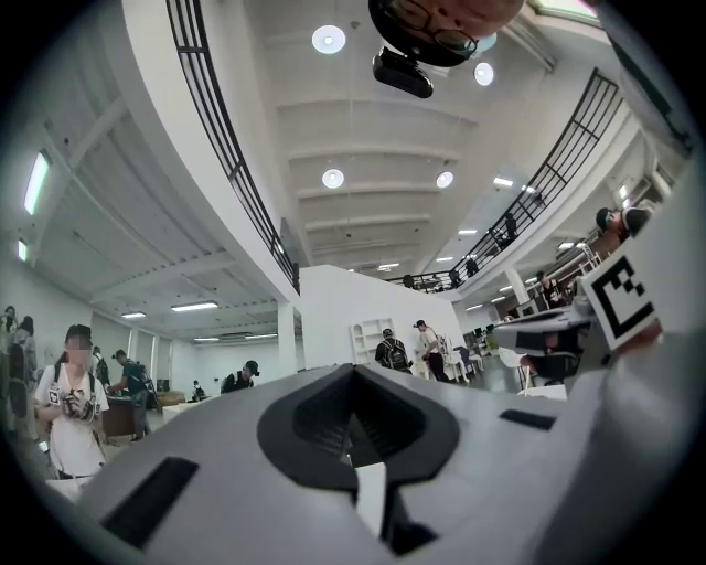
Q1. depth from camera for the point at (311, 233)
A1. 7.25 m

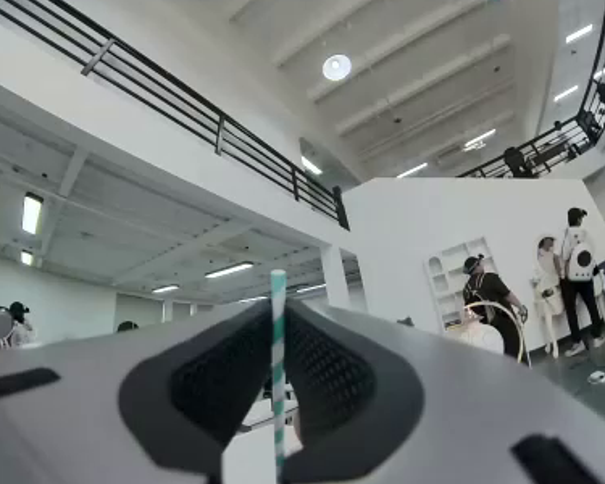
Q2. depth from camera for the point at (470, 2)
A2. 3.38 m

